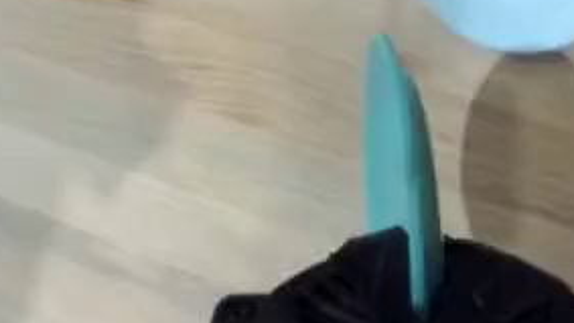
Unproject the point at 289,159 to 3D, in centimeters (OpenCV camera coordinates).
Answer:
(0.2, -0.1, 39.8)

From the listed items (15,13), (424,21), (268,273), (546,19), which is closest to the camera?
(546,19)

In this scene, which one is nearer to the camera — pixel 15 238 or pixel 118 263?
pixel 118 263

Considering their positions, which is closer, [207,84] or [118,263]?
[207,84]

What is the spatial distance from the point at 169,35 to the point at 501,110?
0.626ft

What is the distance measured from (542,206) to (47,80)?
300 mm

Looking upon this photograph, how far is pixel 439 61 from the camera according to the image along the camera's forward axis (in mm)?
354

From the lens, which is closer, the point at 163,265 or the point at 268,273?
the point at 268,273

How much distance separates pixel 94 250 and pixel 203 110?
0.115m

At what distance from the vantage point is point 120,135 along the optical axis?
17.70 inches

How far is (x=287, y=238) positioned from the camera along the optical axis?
402 mm

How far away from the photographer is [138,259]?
17.73 inches

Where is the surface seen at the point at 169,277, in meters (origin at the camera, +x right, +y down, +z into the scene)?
(-0.066, 0.067, 0.441)

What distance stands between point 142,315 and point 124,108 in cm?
12.1

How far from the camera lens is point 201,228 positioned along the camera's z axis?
16.84 inches

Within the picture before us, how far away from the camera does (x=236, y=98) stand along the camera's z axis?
16.16 inches

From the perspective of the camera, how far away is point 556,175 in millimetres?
331

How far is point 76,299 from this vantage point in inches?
18.70

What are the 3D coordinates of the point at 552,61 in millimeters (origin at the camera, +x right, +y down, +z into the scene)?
(121, -46, 327)

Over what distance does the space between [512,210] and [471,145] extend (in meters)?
0.037

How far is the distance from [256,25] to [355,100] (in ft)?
0.226

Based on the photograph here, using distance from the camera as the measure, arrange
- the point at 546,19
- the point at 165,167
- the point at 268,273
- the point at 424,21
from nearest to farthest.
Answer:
1. the point at 546,19
2. the point at 424,21
3. the point at 268,273
4. the point at 165,167

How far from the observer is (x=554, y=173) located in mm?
331
